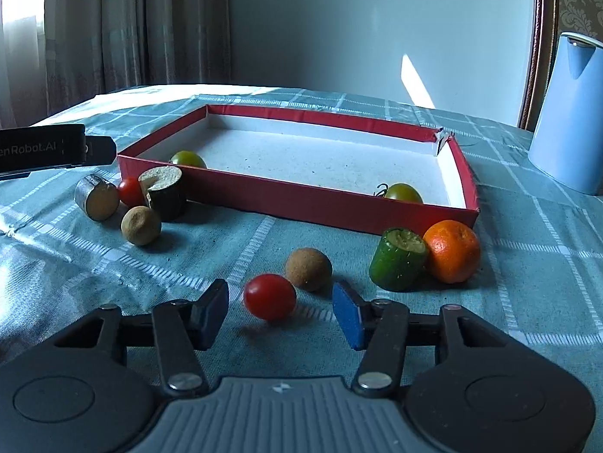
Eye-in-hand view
[INFO] more distant of the orange / the red box: the red box
[INFO] the red tomato at [268, 294] width across: 2.6cm
